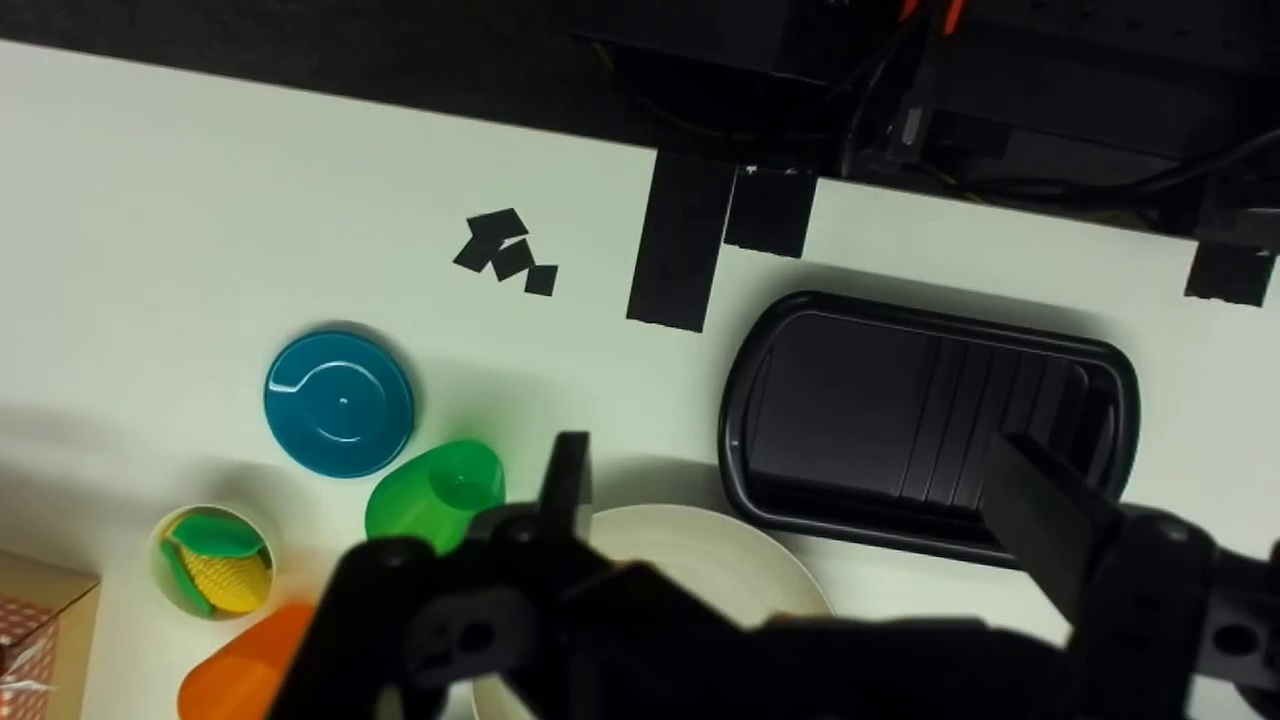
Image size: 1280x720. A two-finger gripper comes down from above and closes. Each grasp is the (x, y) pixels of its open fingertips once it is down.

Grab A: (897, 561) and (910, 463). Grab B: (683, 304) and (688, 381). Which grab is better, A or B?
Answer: A

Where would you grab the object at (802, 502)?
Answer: [[929, 402], [990, 288]]

